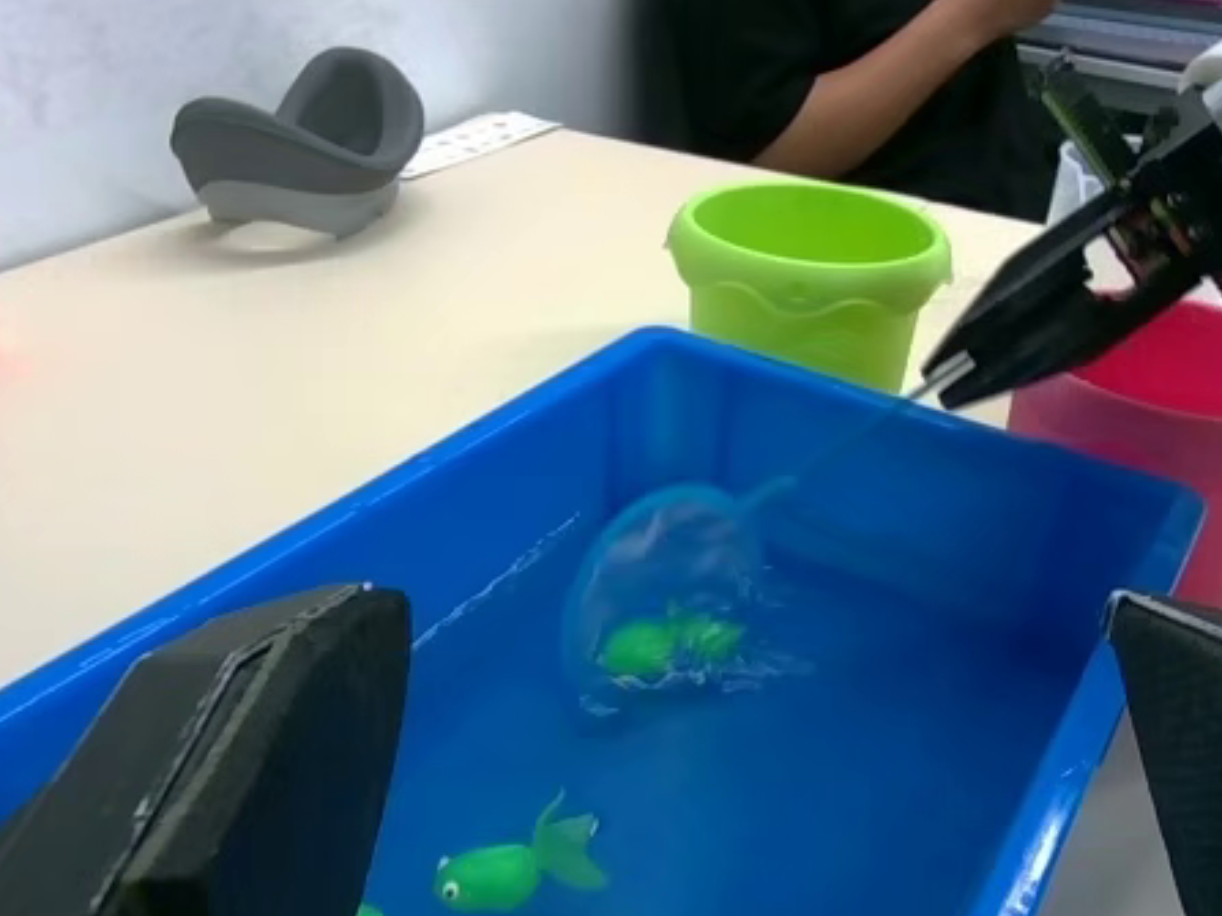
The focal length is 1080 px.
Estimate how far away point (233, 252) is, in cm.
66.4
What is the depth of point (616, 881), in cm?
26.5
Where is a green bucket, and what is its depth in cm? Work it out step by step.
Pixel: (807, 274)
Edge pixels: (671, 227), (921, 306)
Apparent size = √((921 - 671)² + (306 - 227)²) = 262 px
Physical size ≈ 10.8 cm
Distance = focal length · physical size / apparent size = 1080 · 10.8 / 262 = 44.5 cm
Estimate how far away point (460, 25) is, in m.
0.90
